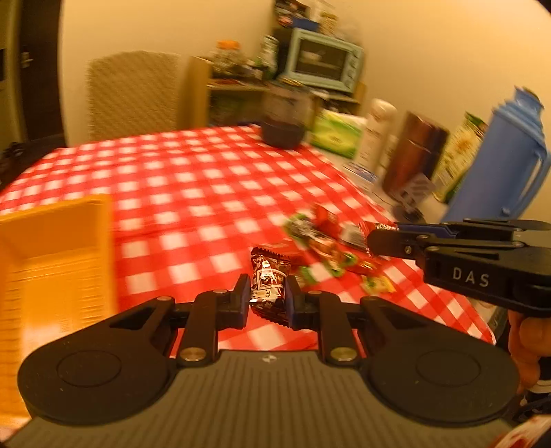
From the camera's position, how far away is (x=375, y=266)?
0.338m

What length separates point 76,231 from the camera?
10.67 inches

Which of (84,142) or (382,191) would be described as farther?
(84,142)

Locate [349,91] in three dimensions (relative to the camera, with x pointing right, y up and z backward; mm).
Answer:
(472, 734, -1321)

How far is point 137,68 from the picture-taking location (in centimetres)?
89.7

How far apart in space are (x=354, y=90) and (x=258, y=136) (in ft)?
3.286

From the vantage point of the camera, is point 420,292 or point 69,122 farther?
point 69,122

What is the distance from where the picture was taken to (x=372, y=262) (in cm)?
35.3

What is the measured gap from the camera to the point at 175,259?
31.0cm

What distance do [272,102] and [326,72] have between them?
887mm

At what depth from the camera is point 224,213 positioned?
396 millimetres

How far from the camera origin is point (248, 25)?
114.0 centimetres

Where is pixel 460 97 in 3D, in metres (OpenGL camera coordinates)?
(0.813, 0.509, -0.767)

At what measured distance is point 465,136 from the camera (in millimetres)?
548

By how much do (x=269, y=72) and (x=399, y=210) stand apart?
104.0 centimetres

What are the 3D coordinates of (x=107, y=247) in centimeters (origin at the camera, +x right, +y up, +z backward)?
(-16.3, -3.0, -22.3)

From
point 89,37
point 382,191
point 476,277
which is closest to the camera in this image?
point 476,277

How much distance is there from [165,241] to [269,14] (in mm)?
1450

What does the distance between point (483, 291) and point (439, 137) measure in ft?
1.591

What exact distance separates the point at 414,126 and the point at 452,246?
1.478ft

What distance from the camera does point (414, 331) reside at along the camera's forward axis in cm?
6.4

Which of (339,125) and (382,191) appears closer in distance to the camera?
(382,191)

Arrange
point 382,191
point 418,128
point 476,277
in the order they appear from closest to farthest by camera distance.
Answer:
point 476,277
point 418,128
point 382,191
